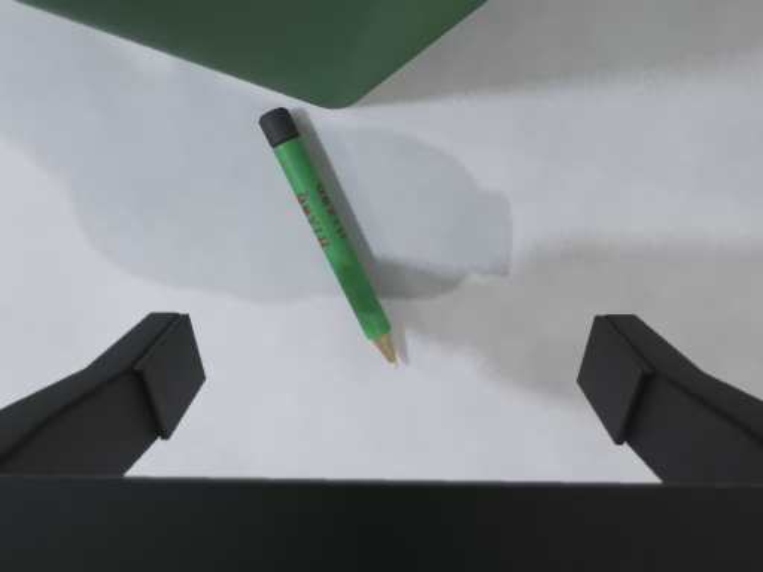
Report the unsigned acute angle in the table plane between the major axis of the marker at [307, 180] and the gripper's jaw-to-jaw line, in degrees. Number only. 66
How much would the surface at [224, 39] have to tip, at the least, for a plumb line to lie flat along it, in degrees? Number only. 0
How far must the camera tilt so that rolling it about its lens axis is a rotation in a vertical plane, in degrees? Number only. 70
